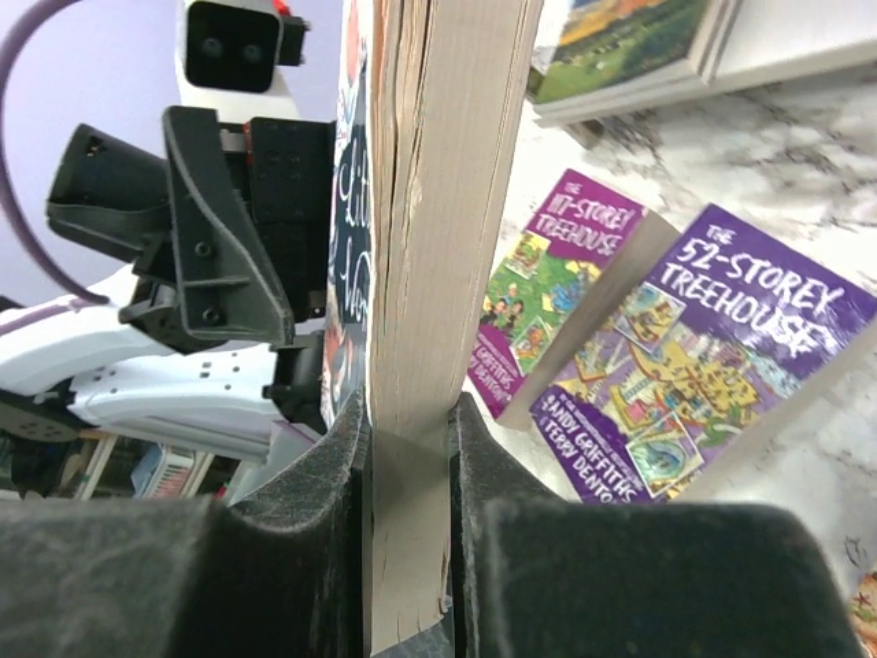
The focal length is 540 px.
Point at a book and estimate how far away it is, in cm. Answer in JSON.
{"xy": [737, 328], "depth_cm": 31.0}
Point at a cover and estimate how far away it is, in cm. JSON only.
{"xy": [617, 41], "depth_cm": 37.9}
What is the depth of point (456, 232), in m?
0.113
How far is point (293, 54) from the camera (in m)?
0.266
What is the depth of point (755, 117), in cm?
37.3
